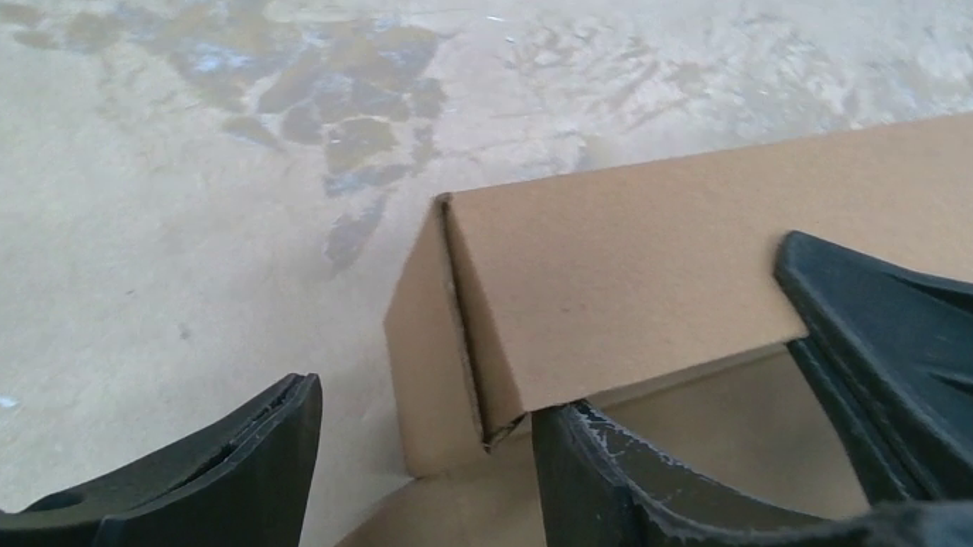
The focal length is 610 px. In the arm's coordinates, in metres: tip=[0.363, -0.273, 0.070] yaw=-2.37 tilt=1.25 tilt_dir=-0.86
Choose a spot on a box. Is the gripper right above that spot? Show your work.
Box: pixel (584, 287)
Spot straight below the gripper: (407, 412)
Error right in the picture ~ 0.026 m
Error up in the picture ~ 0.012 m
Picture right, in the arm's axes = (cos(yaw), sin(yaw)) = (cos(-2.37), sin(-2.37)) = (-0.717, -0.697)
Picture up, in the arm's axes = (-sin(yaw), cos(yaw)) = (0.697, -0.717)
Move = error right * picture right + error up * picture up = 0.026 * (-0.717, -0.697) + 0.012 * (0.697, -0.717) = (-0.010, -0.027) m
New position = tip + move = (0.363, -0.273) + (-0.010, -0.027) = (0.353, -0.300) m
Distance to move = sqrt((-0.010)**2 + (-0.027)**2) = 0.029 m
Lined up (within 0.02 m)? 0.029 >= 0.02, so no
